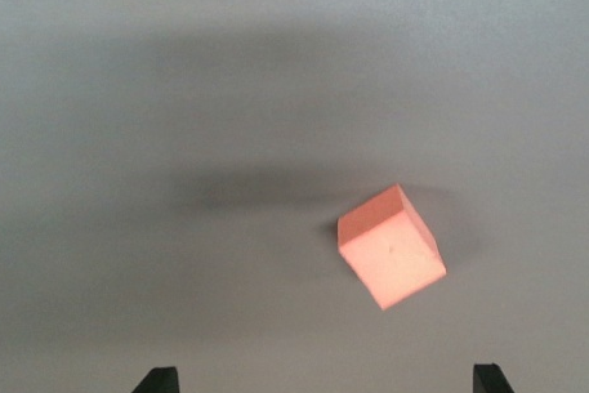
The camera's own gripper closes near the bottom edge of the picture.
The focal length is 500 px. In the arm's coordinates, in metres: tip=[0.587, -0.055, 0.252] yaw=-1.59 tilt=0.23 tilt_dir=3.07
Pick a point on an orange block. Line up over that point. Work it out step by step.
Orange block: pixel (391, 248)
Spot straight below the gripper: (347, 159)
Gap right in the picture: about 0.033 m
Gap up in the picture: about -0.053 m
Picture right, in the arm's axes = (cos(yaw), sin(yaw)) = (cos(-1.59), sin(-1.59)) = (-0.019, -1.000)
Picture up, in the arm's axes = (-sin(yaw), cos(yaw)) = (1.000, -0.019)
Move = gap right * picture right + gap up * picture up = 0.033 * (-0.019, -1.000) + (-0.053) * (1.000, -0.019) = (-0.054, -0.032) m
New position = tip + move = (0.587, -0.055) + (-0.054, -0.032) = (0.533, -0.087) m
Length of the move = sqrt((-0.054)^2 + (-0.032)^2) = 0.063 m
Lined up already (within 0.02 m)? 0.063 >= 0.02, so no
